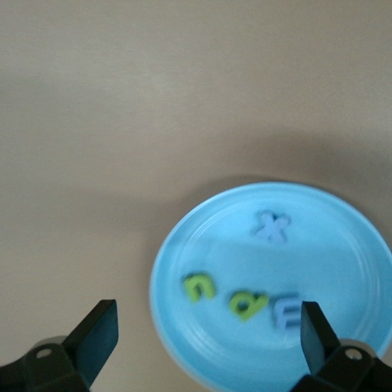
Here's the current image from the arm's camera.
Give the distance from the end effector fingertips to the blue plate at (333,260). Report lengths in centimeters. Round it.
14
